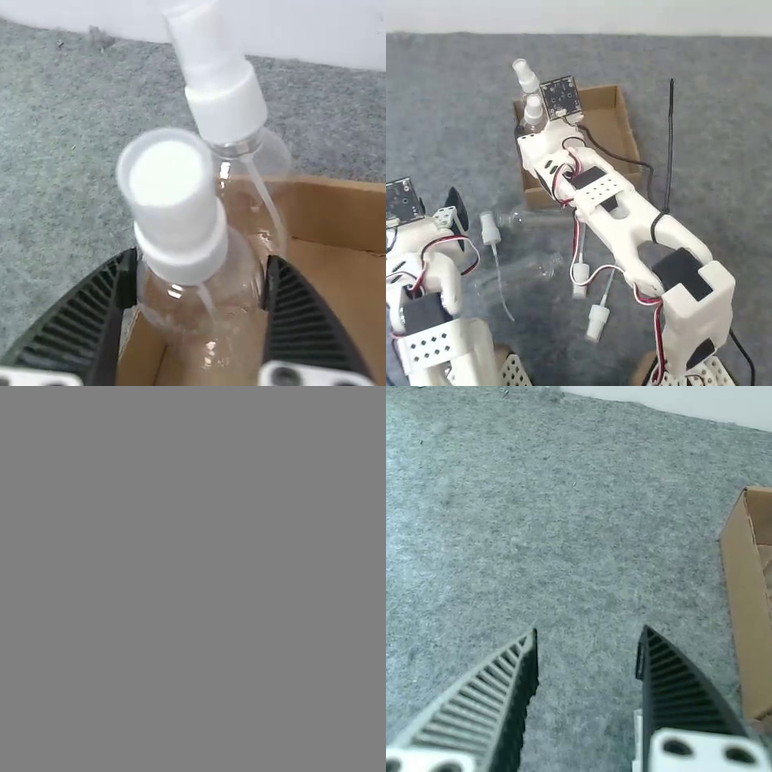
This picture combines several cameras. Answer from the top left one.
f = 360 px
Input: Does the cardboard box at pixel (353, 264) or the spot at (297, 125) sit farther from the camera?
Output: the spot at (297, 125)
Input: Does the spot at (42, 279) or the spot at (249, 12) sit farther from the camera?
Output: the spot at (249, 12)
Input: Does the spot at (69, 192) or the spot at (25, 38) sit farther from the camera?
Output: the spot at (25, 38)
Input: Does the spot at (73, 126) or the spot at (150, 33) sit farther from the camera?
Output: the spot at (150, 33)
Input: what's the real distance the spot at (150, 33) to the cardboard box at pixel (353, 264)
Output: 0.278 m
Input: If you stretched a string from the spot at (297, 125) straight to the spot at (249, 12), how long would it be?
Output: 0.104 m
